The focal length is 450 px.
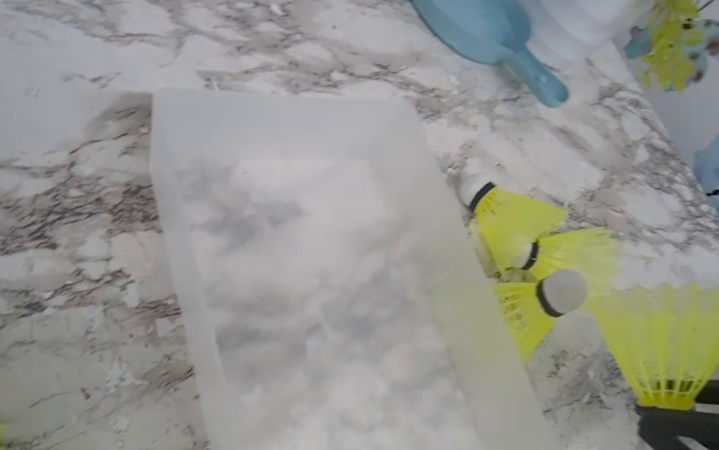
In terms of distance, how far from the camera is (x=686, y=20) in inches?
18.97

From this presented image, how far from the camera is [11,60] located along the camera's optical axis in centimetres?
27.2

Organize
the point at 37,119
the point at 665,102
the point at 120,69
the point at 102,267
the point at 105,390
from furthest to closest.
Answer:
the point at 665,102, the point at 120,69, the point at 37,119, the point at 102,267, the point at 105,390

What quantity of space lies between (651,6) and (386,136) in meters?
0.348

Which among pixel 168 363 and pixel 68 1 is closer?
pixel 168 363

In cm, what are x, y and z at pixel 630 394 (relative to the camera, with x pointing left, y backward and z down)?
(-22.2, -37.3, 13.2)

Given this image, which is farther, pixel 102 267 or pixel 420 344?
pixel 420 344

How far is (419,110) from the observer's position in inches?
16.74

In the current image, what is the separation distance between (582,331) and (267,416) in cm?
28.0

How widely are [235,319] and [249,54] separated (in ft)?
0.667

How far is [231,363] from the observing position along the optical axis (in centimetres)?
23.9

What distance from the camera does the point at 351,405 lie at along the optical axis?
0.849ft

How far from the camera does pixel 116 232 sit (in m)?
0.248

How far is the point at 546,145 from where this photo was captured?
0.490 metres

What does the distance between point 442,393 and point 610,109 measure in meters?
0.446

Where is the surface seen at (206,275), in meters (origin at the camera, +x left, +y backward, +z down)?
(0.090, -0.259, 0.028)

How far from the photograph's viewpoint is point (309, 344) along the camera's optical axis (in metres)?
0.266

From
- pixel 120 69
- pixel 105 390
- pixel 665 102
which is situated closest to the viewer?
pixel 105 390

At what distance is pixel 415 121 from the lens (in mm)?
323

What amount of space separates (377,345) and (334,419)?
5.6 cm

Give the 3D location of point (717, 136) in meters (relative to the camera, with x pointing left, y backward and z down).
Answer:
(-0.466, -0.653, -0.101)

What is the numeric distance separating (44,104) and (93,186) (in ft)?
0.185

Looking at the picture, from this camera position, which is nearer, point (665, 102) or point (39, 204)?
point (39, 204)
